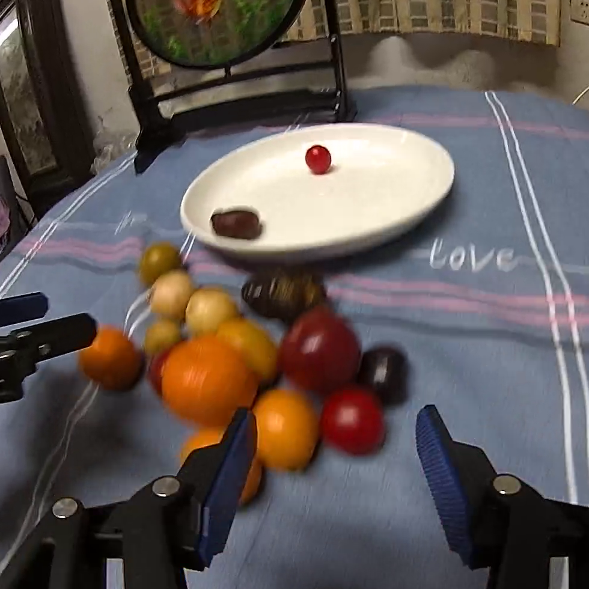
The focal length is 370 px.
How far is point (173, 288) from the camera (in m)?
0.25
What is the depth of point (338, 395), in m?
0.17
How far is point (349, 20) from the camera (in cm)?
75.6
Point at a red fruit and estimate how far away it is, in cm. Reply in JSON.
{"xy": [352, 418], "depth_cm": 16.5}
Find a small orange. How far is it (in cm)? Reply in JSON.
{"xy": [285, 427], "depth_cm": 16.1}
